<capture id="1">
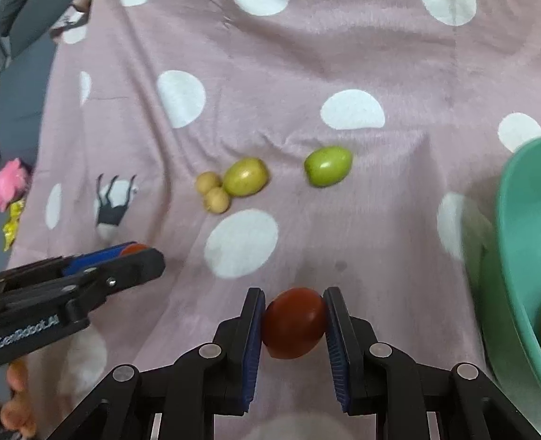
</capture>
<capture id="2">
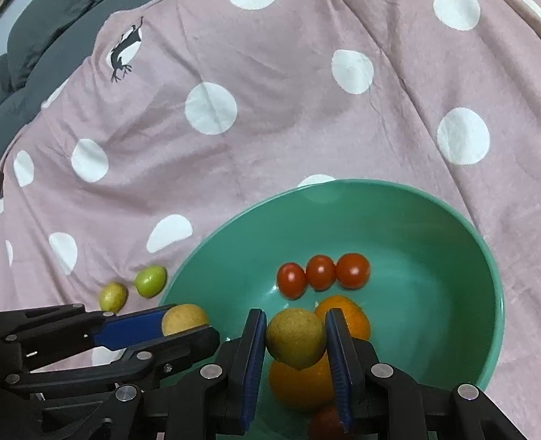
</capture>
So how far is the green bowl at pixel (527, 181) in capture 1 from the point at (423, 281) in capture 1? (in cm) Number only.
10.2
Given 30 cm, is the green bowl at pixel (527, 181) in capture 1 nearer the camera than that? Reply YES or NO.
YES.
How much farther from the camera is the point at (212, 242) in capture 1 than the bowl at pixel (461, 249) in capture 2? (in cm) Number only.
12.2
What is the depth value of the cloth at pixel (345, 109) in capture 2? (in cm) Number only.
35.9
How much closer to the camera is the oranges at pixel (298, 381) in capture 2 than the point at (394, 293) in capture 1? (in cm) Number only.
3.1
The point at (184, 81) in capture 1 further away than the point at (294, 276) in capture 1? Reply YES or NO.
YES.
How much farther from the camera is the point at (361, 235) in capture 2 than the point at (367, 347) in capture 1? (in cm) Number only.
14.6
